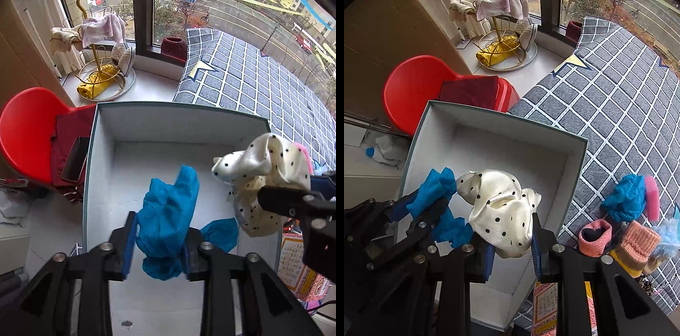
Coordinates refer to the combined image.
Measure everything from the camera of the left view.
<question>Give me the range from the camera to the open white box at (97,155).</question>
<answer>15.2 centimeters</answer>
<question>Not the pixel distance, the real one: how far is the red chair at (25,134) from the crumpled blue cloth at (167,206)?</question>
<answer>49.7 centimeters</answer>
<question>Compared with the phone at (76,160), is the crumpled blue cloth at (167,206) closer to the camera? (yes/no)</question>
<answer>yes</answer>
<question>How far back is the red chair at (25,134) relative to pixel (207,151), as seen by the camera?</question>
<answer>7.1 centimeters</answer>
